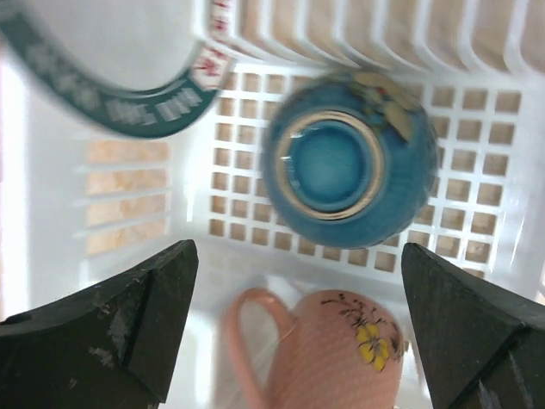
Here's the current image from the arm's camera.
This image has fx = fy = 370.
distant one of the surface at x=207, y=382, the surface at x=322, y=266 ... the surface at x=322, y=266
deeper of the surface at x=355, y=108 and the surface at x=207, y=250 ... the surface at x=207, y=250
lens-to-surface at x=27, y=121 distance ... 19.7 centimeters
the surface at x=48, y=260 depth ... 22.0 centimeters
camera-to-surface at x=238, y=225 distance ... 30.7 centimeters
